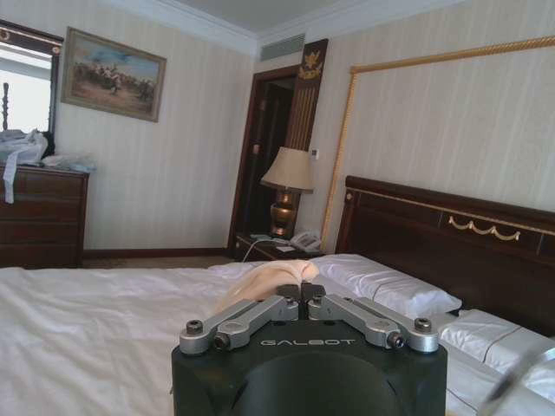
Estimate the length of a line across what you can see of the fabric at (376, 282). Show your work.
Physical size ≈ 77.5 cm
Opposite edges: (315, 258), (446, 311)
Size in the image = √((446 − 315)² + (311 − 258)²) = 141 px
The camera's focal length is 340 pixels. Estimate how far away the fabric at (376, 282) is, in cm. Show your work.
Distance = focal length × physical size / size in the image = 340 × 77.5 / 141 = 186.9 cm
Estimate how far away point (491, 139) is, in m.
1.763
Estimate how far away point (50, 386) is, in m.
0.796
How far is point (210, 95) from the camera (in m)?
3.563
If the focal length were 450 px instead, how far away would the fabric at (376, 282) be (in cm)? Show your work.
Distance = focal length × physical size / size in the image = 450 × 77.5 / 141 = 247.3 cm
